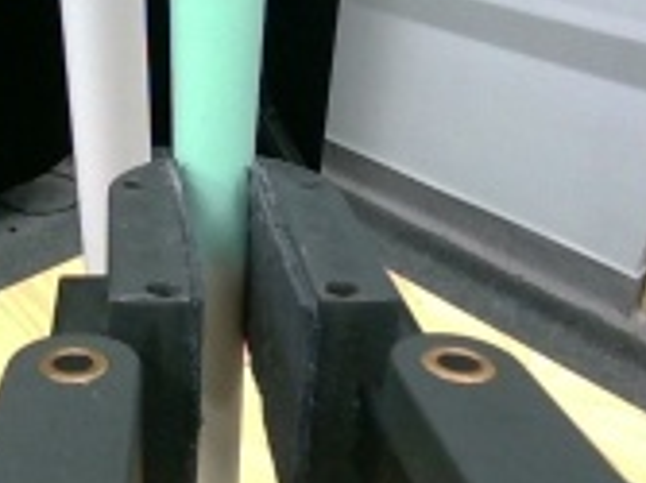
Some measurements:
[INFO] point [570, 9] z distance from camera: 1.48 m
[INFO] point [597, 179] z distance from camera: 1.59 m
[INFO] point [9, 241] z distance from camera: 1.67 m
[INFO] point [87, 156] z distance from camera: 0.19 m
